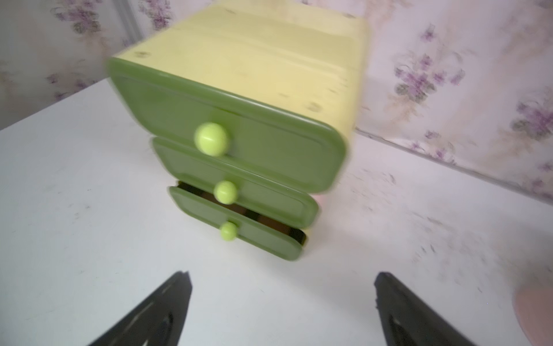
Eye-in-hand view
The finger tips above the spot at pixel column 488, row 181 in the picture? no
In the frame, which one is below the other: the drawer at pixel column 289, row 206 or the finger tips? the finger tips
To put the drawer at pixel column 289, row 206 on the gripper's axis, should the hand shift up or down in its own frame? down
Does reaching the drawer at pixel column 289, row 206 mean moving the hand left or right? right
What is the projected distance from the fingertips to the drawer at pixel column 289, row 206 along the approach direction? approx. 10.7 centimeters
